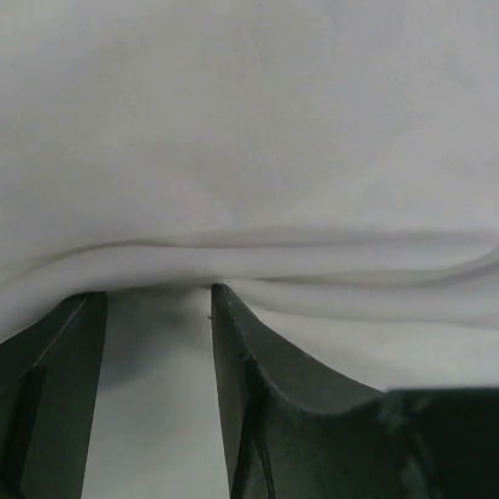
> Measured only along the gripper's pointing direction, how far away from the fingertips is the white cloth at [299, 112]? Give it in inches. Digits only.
2.2
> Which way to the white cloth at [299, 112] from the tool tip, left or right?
right
